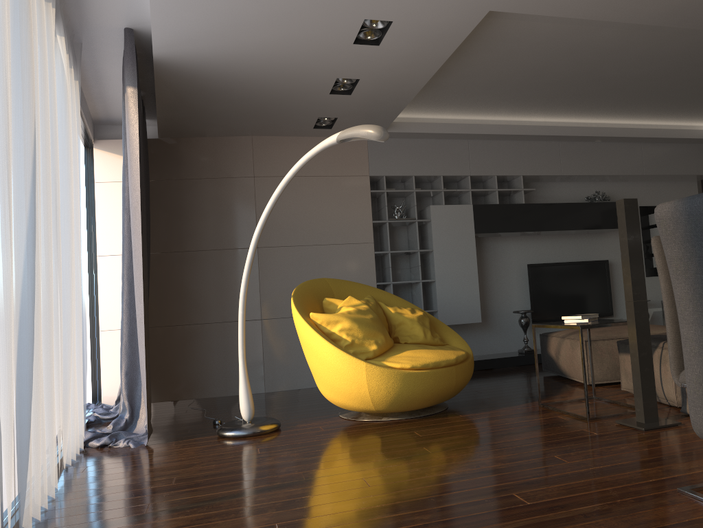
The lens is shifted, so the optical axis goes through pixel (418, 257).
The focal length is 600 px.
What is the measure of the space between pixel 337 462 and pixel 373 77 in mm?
2893

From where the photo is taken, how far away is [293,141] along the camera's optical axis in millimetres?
6057

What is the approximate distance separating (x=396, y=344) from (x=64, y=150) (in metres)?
2.39

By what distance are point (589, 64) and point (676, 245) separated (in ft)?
13.9

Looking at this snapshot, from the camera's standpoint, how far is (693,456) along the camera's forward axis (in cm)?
269

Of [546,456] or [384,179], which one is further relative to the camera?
[384,179]

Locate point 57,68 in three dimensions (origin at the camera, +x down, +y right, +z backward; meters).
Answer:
(-1.06, -2.01, -3.37)

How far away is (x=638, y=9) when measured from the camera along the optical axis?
3804 millimetres

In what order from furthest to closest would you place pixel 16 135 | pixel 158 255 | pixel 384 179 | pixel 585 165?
pixel 585 165 > pixel 384 179 > pixel 158 255 > pixel 16 135

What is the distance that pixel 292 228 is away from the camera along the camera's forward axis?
19.6 feet

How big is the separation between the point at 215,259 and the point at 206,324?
2.05 ft

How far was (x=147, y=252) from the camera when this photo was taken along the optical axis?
5406 millimetres

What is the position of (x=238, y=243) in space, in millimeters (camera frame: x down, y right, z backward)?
(-138, -1733, -5837)

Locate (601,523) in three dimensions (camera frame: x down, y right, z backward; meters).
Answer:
(0.88, 0.61, -2.00)

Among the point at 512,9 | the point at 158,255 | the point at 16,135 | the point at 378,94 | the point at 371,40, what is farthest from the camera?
the point at 158,255

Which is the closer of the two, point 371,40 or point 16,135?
point 16,135

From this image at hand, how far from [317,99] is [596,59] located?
2.36 metres

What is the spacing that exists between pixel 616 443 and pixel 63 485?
8.94 feet

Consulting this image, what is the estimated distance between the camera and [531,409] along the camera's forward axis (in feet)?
13.3

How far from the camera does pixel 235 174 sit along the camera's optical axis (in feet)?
19.3

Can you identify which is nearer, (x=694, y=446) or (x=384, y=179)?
(x=694, y=446)

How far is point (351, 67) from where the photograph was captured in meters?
4.41

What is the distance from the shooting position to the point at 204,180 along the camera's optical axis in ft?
19.2
